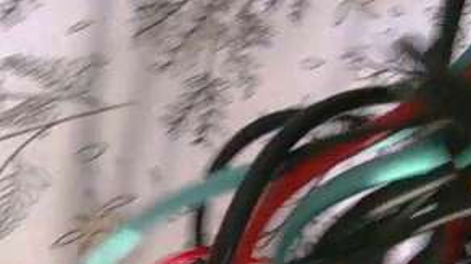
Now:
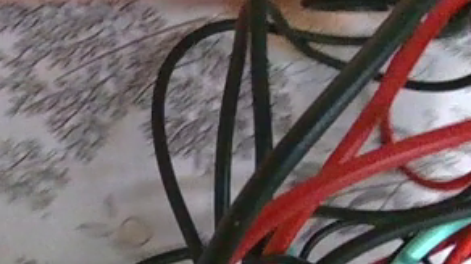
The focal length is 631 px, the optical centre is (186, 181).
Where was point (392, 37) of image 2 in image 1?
moved
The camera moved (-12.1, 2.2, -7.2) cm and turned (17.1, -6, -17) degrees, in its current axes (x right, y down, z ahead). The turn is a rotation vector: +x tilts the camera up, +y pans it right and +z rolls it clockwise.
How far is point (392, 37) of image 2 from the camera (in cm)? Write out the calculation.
Match in image 1: it moved, so can't triangulate
Estimated depth ≈ 7.5 cm
